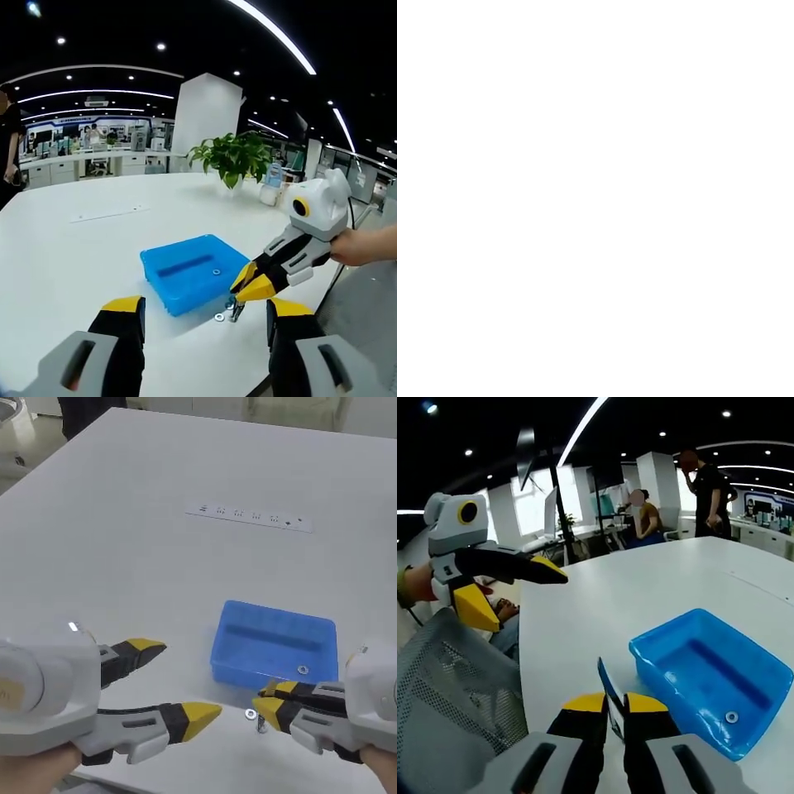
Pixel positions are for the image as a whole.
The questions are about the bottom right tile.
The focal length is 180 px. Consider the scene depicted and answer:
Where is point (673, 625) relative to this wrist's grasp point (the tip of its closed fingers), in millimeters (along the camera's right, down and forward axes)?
(80, -34, 81)

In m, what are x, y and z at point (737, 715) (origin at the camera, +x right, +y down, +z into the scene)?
(0.147, 0.125, 0.103)

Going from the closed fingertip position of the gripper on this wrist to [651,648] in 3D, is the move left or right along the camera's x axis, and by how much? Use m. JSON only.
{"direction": "right", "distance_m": 0.049}

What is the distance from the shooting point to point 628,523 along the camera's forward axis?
2.362 metres

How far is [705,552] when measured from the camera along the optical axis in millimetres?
607

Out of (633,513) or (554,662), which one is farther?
(633,513)

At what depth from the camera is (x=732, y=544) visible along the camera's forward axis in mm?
710

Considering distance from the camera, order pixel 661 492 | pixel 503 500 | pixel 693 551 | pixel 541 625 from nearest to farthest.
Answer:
pixel 541 625 < pixel 693 551 < pixel 661 492 < pixel 503 500

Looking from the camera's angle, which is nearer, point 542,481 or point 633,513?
point 633,513

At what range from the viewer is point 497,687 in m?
0.193

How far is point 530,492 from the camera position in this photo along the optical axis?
138.38 inches

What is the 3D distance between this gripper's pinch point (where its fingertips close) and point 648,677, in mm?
61

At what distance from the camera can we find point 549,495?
2.532 ft

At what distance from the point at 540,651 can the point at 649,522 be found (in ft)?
6.984

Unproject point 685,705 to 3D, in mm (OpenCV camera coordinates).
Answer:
(71, 89, 107)

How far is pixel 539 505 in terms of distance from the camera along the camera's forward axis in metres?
3.712

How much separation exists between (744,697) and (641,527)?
2243mm

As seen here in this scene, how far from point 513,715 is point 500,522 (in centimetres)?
448.7

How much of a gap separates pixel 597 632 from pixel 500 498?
454.1 cm

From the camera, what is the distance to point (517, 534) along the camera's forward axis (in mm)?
3794

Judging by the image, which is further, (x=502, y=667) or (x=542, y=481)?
(x=542, y=481)

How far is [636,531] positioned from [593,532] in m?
0.596

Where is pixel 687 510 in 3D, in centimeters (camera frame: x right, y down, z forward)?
(256.8, -254.7, 415.8)

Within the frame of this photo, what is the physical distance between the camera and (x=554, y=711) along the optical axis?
17.1 cm

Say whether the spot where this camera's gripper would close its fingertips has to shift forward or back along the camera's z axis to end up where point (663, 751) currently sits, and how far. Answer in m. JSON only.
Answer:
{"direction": "back", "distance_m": 0.082}

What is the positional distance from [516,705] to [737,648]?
300mm

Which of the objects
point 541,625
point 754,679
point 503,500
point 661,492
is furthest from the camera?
point 503,500
